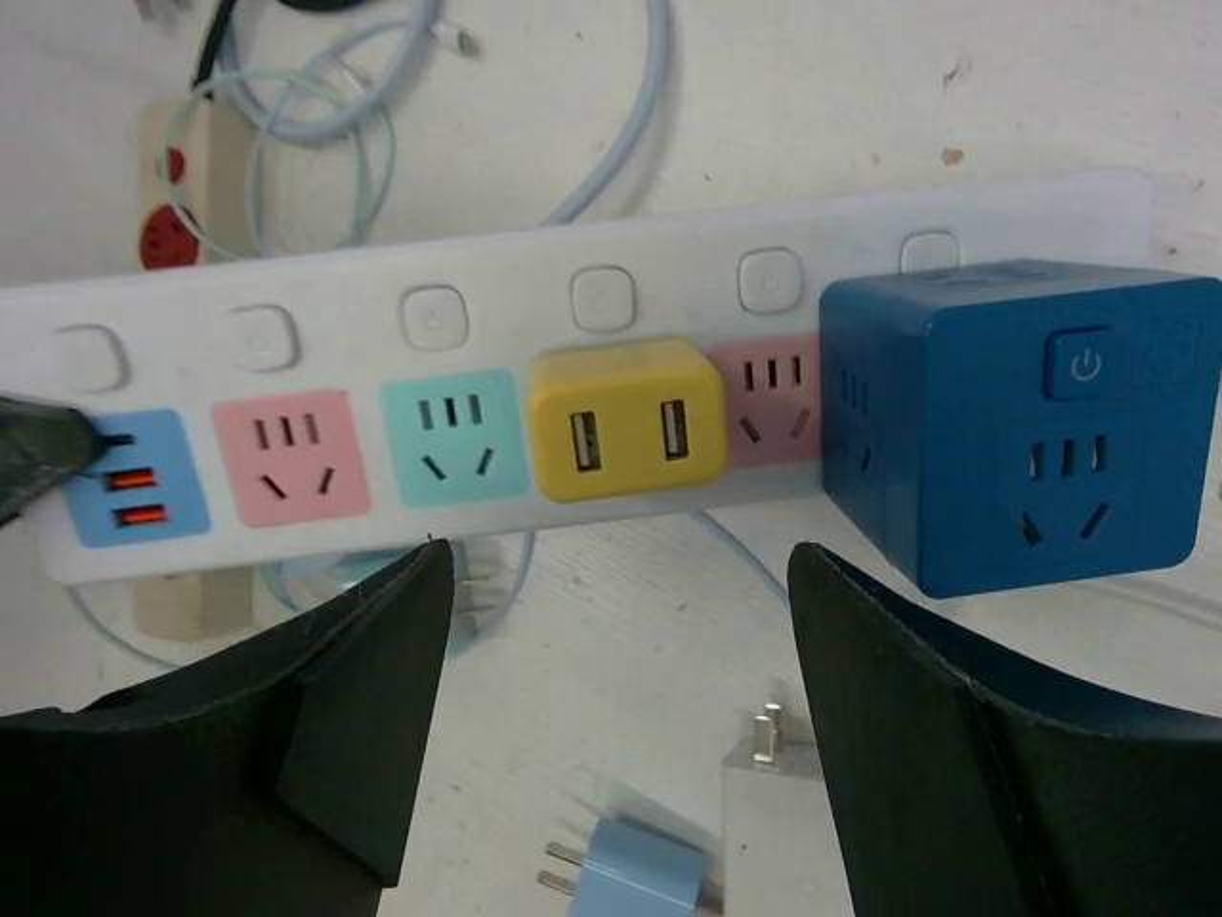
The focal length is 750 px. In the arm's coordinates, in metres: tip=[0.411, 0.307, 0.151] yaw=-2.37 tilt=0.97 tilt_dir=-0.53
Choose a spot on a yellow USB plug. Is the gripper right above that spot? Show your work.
Yellow USB plug: at (625, 419)
Where the gripper would land: (758, 533)
Error right in the picture ≈ -0.003 m
Error up in the picture ≈ 0.029 m
Picture right, in the arm's axes = (cos(yaw), sin(yaw)) = (cos(-2.37), sin(-2.37)) = (-0.717, -0.697)
Picture up, in the arm's axes = (-sin(yaw), cos(yaw)) = (0.697, -0.717)
Move = error right × picture right + error up × picture up = -0.003 × (-0.717, -0.697) + 0.029 × (0.697, -0.717) = (0.022, -0.019) m
Target = tip + move = (0.411, 0.307) + (0.022, -0.019) = (0.433, 0.288) m
Distance to move = √(0.022² + (-0.019)²) = 0.029 m
Lined up (within 0.02 m)? 0.029 ≥ 0.02, so no
